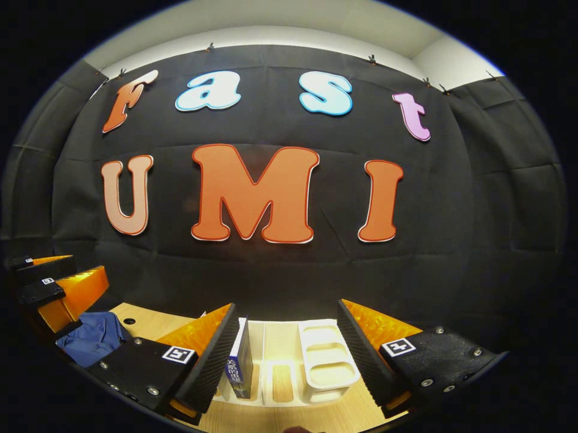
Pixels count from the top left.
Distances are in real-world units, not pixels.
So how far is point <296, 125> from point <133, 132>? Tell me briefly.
Going straight from point <296, 125> to point <133, 132> covers 59.2 centimetres.
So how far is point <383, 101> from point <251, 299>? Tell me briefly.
Going straight from point <383, 101> to point <251, 299> covers 98.4 centimetres.
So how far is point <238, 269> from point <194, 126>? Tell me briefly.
Going straight from point <238, 269> to point <194, 126> covers 54.4 centimetres.
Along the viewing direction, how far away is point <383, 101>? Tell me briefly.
Point <383, 101> has a depth from the camera of 57.3 centimetres.
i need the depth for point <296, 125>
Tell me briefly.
Measured from the camera, point <296, 125> is 54.3 centimetres away.
